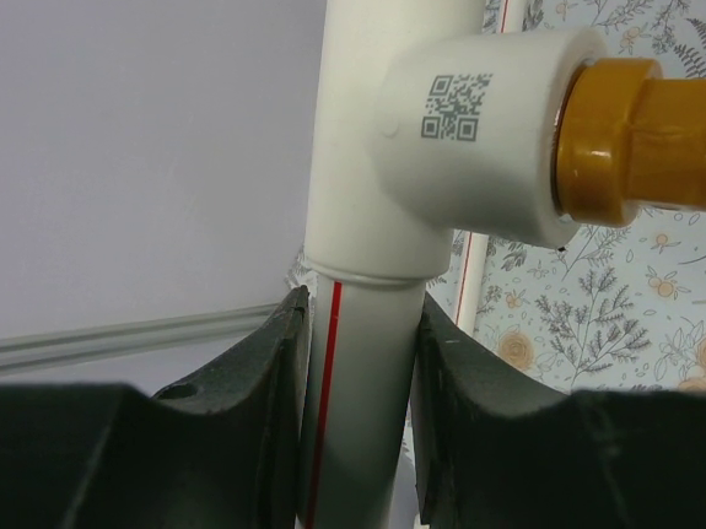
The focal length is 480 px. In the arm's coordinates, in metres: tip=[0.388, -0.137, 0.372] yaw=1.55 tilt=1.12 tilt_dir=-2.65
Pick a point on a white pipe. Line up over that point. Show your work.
White pipe: at (468, 298)
Spot straight below the gripper: (668, 267)
Error right in the picture ~ -0.184 m
Error up in the picture ~ -0.037 m
Picture right, in the arm's axes = (cos(yaw), sin(yaw)) = (cos(1.55), sin(1.55)) = (0.021, 1.000)
Picture up, in the arm's axes = (-sin(yaw), cos(yaw)) = (-1.000, 0.021)
Move = error right * picture right + error up * picture up = -0.184 * (0.021, 1.000) + (-0.037) * (-1.000, 0.021) = (0.033, -0.185) m
New position = tip + move = (0.388, -0.137) + (0.033, -0.185) = (0.421, -0.322) m
Distance to move = sqrt(0.033**2 + (-0.185)**2) = 0.188 m
Lined up before moving (within 0.02 m)? 0.188 >= 0.02, so no
